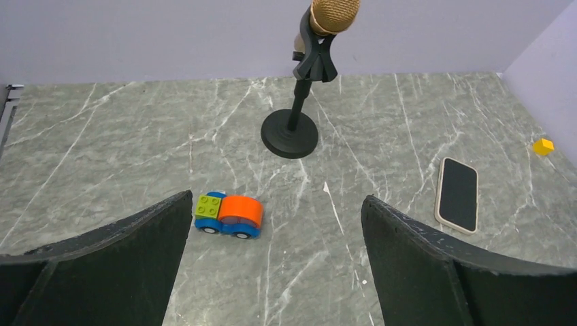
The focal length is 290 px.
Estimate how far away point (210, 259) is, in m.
0.421
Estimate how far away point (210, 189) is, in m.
0.479
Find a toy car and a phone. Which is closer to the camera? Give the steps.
Toy car: pixel (227, 214), depth ≈ 41.2 cm
Phone: pixel (457, 187), depth ≈ 55.7 cm
Compare the depths: 41.2 < 55.7
Closer to the camera: toy car
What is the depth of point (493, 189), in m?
0.582
